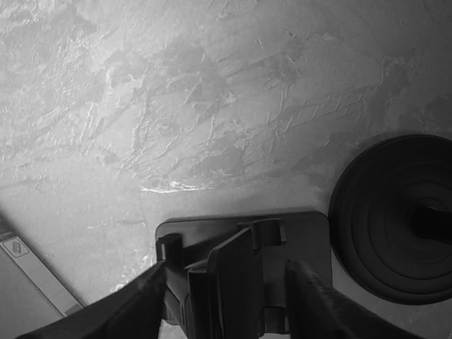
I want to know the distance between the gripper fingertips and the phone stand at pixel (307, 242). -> Roughly 10.1 centimeters
